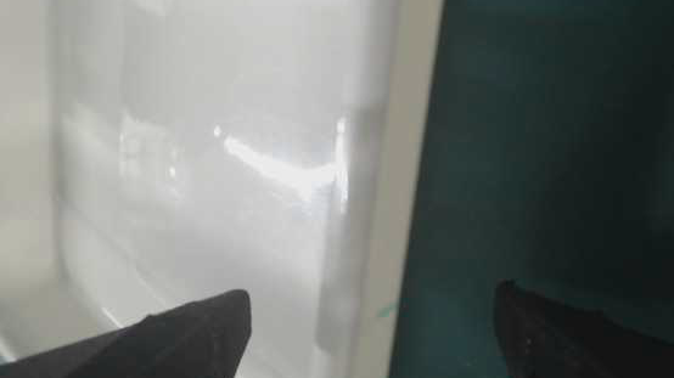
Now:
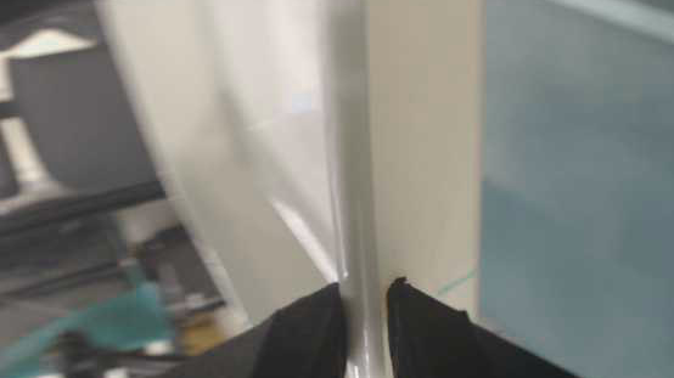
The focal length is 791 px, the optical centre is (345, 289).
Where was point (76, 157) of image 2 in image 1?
out of view
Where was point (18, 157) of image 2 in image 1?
out of view
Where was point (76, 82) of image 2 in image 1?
out of view
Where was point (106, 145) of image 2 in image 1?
out of view
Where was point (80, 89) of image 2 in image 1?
out of view
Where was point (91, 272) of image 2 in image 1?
out of view
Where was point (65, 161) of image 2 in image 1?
out of view
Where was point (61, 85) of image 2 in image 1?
out of view
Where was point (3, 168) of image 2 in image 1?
out of view
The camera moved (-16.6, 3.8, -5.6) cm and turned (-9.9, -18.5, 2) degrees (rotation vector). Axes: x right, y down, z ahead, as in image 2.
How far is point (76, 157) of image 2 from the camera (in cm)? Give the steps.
Match in image 1: out of view, so can't triangulate
Depth by eye ≈ 180.5 cm
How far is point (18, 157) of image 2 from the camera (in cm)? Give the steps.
Match in image 1: out of view, so can't triangulate
Depth by eye ≈ 173.6 cm
